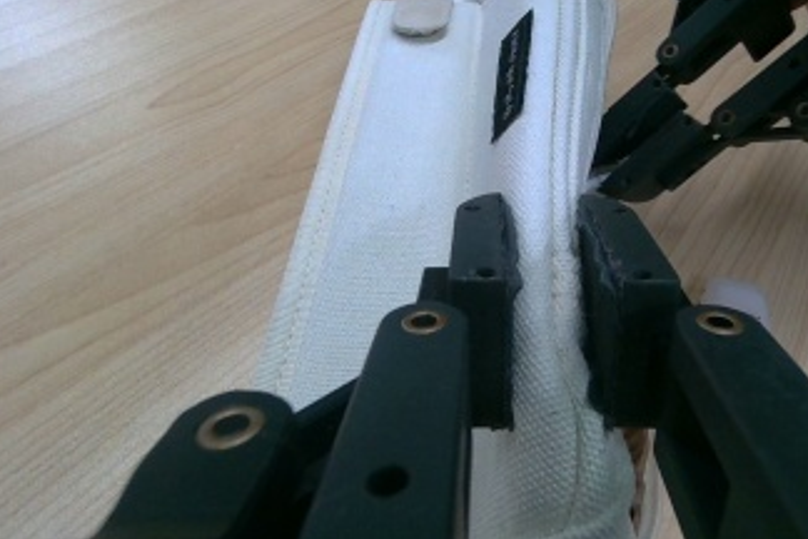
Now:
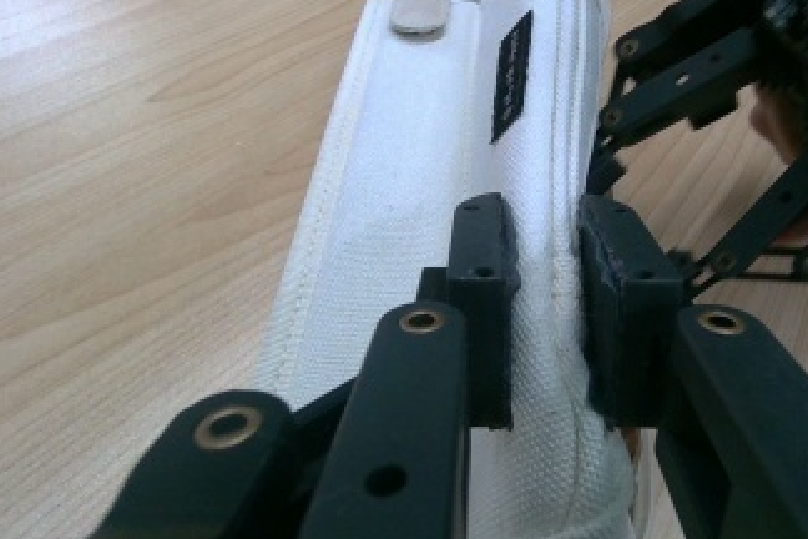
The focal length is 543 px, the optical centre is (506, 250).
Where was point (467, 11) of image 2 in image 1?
[469, 11]
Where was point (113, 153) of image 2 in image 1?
[115, 159]
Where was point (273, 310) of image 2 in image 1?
[273, 312]
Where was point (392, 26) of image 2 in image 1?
[394, 28]
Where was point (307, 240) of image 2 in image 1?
[307, 242]
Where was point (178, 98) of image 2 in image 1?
[178, 103]
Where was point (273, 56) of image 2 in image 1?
[271, 59]
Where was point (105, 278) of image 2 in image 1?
[109, 283]
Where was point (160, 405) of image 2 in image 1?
[164, 407]
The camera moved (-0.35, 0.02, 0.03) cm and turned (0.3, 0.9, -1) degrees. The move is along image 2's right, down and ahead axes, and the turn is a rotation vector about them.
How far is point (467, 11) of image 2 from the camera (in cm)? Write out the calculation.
Match in image 1: (469, 11)
Lens distortion: small
Corrected for the turn = (469, 11) rotated by (-0.3, -0.9, 1) degrees = (465, 13)
Shift in x = 465 - 467 = -2 px, too small to triangulate
Estimated depth ≈ 23.0 cm
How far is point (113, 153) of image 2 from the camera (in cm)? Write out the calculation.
Match in image 1: (115, 159)
Lens distortion: small
Corrected for the turn = (115, 159) rotated by (-0.3, -0.9, 1) degrees = (104, 154)
Shift in x = 104 - 113 = -9 px, too small to triangulate
Estimated depth ≈ 18.9 cm
